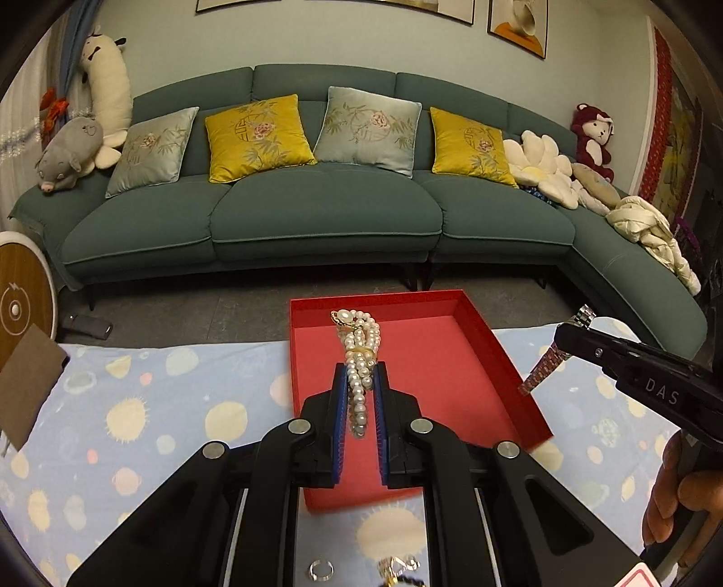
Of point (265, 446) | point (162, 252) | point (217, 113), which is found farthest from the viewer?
point (217, 113)

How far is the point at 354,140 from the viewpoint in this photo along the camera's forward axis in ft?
3.21

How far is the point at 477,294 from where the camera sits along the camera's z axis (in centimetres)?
110.9

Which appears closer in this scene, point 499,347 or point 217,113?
point 499,347

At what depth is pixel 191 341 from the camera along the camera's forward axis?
0.79 meters

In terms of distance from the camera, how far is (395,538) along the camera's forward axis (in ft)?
0.59

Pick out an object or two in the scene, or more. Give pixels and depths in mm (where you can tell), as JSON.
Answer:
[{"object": "ring", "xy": [321, 570]}, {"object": "brown card", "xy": [23, 384]}, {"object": "open red box", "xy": [497, 357], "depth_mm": 308}, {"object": "white pearl bracelet", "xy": [359, 357]}]

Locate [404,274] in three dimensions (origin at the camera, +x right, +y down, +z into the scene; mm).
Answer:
(164, -116, 1111)

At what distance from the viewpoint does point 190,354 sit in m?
0.30

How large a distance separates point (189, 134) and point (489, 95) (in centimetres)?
161.3

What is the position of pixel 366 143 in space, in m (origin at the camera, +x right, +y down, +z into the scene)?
(0.012, -0.633, 0.983)

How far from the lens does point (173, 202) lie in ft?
2.35

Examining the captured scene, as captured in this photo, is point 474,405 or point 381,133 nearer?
point 474,405

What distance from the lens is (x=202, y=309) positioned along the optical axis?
0.91 meters

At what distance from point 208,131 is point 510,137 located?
5.042ft

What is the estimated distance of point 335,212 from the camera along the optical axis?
2.483ft

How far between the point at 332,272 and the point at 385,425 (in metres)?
1.08

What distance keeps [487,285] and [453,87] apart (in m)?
1.07
